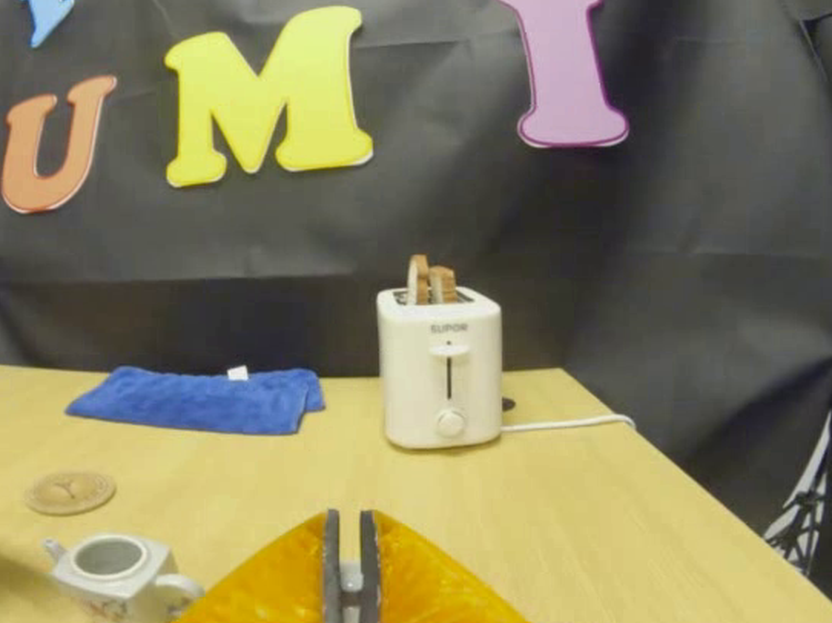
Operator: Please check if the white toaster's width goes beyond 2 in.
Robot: Yes.
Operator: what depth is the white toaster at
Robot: 19.2 in.
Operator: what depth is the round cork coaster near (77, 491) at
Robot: 16.6 in.
